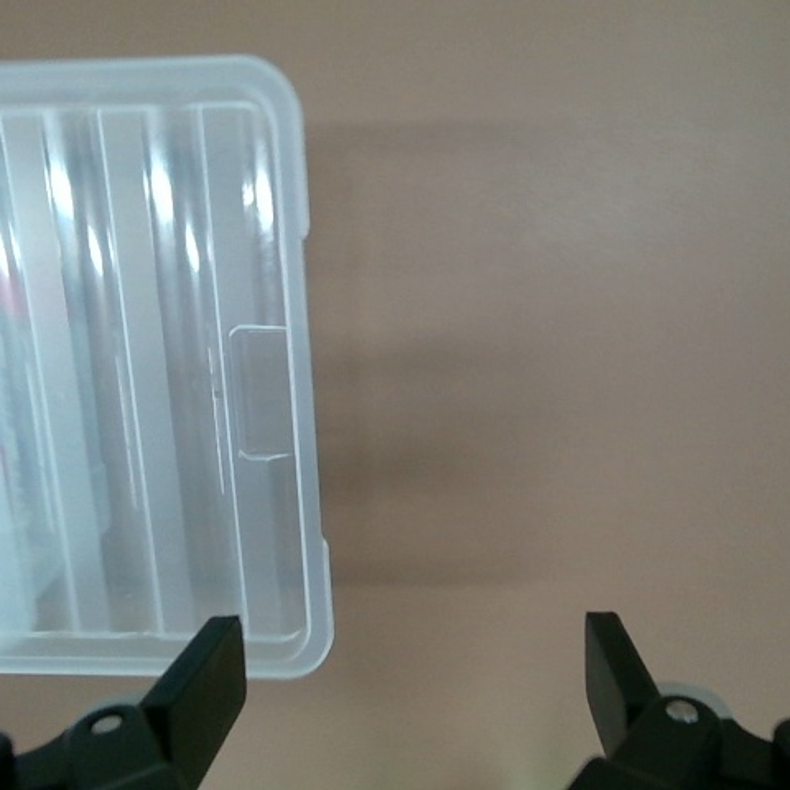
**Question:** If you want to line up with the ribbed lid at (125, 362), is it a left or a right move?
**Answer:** left

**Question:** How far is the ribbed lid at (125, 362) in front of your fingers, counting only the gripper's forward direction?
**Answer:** approx. 28.7 centimetres

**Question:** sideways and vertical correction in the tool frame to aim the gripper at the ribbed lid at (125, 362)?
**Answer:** left 21.7 centimetres and up 5.1 centimetres

